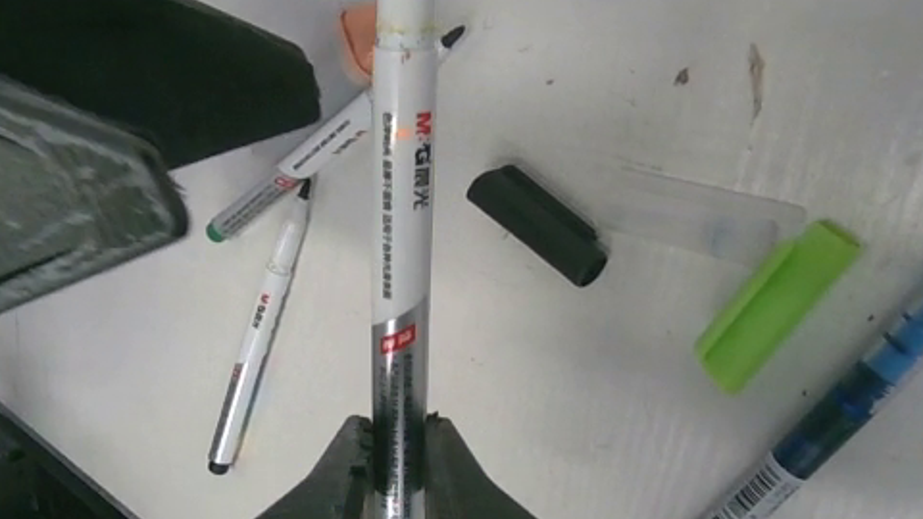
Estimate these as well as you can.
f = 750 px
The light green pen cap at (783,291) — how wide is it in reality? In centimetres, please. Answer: Maybe 1.3 centimetres.
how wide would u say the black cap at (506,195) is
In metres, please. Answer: Probably around 0.014 metres.
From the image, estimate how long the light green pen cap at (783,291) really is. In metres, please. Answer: close to 0.040 metres
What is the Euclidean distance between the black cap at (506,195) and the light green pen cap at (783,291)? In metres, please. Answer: ~0.072 metres
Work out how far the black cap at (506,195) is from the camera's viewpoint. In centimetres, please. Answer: I'd estimate 19.7 centimetres.
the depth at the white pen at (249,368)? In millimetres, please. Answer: Around 290 millimetres.
